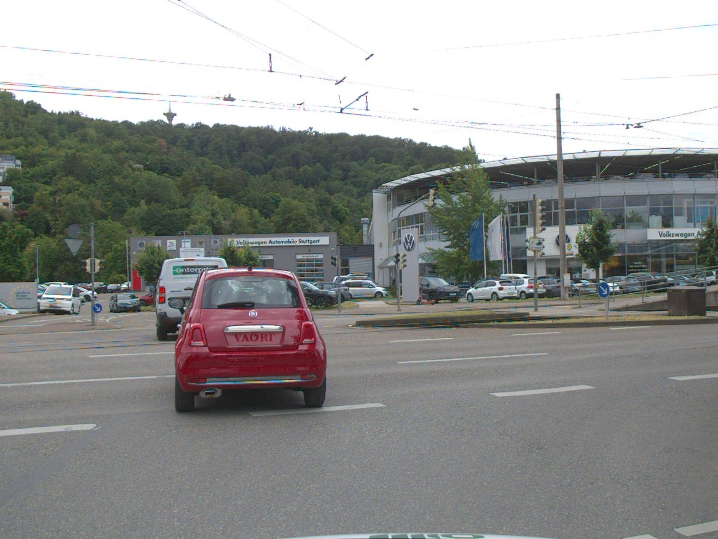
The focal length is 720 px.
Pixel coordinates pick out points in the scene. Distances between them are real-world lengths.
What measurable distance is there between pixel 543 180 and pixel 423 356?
64502 millimetres

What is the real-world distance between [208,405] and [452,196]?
242ft

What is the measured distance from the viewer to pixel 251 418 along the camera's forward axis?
24.6 feet

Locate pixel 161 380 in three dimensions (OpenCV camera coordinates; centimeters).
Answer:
(-275, 147, 1024)

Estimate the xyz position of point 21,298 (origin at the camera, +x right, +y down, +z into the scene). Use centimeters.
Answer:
(-2541, 210, 5575)

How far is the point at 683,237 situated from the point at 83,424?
234 feet

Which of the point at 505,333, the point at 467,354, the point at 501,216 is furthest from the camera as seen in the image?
the point at 501,216

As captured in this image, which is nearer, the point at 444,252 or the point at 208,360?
the point at 208,360

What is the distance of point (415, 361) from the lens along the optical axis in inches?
470

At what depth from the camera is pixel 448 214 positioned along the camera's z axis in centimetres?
6883

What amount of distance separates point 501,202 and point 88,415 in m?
65.1

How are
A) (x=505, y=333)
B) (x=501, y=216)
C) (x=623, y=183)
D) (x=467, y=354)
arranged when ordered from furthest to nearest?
(x=623, y=183), (x=501, y=216), (x=505, y=333), (x=467, y=354)

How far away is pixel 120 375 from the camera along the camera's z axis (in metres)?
10.8

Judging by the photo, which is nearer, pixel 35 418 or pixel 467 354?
pixel 35 418

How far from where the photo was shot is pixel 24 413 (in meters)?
8.17

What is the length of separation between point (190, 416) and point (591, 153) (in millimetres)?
67570

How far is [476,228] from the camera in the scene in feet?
212

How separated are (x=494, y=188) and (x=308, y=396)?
234 ft

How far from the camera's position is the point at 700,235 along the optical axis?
69.8m

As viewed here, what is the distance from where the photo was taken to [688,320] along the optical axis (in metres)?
19.0

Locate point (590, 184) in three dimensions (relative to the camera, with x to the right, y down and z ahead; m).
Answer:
(22.99, -8.01, 71.05)

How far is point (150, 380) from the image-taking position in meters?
10.2

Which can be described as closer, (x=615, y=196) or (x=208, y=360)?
(x=208, y=360)
